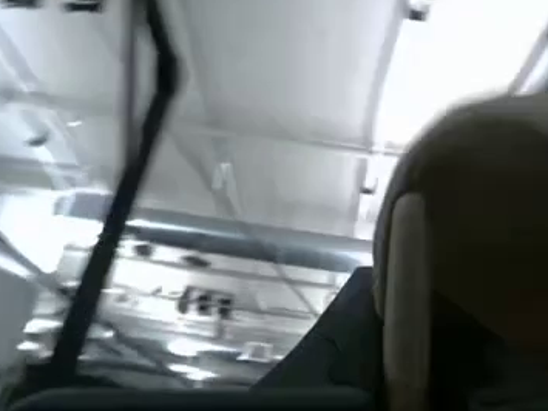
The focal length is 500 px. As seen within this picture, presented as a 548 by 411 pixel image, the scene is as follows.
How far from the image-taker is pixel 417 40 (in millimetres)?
2162

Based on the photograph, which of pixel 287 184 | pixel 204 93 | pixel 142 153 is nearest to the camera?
pixel 142 153

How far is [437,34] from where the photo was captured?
83.36 inches

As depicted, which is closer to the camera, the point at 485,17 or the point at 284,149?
the point at 485,17

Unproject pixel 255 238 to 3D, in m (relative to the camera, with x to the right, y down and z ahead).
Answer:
(-0.127, 0.252, 3.879)

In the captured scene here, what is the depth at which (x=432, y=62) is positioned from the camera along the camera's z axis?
2256mm

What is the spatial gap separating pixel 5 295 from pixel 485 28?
3677 mm

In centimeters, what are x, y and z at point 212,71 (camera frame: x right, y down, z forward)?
(-30.0, -67.1, 255.7)

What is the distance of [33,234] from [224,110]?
2.001 m

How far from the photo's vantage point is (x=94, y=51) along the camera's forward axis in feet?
8.199

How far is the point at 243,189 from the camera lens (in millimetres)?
3418

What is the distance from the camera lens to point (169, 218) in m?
3.883

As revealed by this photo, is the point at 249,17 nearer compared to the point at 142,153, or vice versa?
the point at 142,153

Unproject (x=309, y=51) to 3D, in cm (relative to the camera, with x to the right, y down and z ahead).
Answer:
(17.3, -72.3, 234.2)

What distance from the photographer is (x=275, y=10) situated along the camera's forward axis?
217.3cm

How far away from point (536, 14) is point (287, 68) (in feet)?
3.745

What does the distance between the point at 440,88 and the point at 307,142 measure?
0.843 m

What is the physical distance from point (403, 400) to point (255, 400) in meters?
0.040

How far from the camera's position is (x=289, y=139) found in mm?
2907

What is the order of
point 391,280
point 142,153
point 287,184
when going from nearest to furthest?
point 391,280 < point 142,153 < point 287,184

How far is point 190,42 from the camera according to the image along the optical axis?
7.916 ft

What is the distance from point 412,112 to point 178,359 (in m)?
3.257
